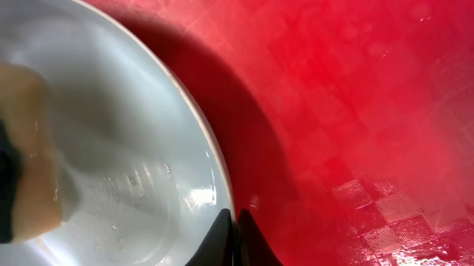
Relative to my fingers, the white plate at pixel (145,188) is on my left.
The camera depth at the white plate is 0.117 m.
